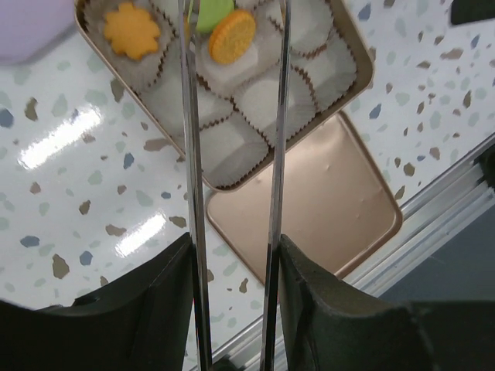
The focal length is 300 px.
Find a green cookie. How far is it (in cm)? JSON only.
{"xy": [210, 15], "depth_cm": 24.5}
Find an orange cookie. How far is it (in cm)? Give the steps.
Position in the image: (131, 30)
Edge pixels: (111, 45), (151, 19)
Apparent size = sqrt((151 - 111)^2 + (45 - 19)^2) = 48 px
Actual size: about 3.9 cm
Depth = focal length * actual size / apparent size = 300 * 3.9 / 48 = 24.4 cm
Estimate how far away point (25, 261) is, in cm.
28.8
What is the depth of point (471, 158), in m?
0.390
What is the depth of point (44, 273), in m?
0.295
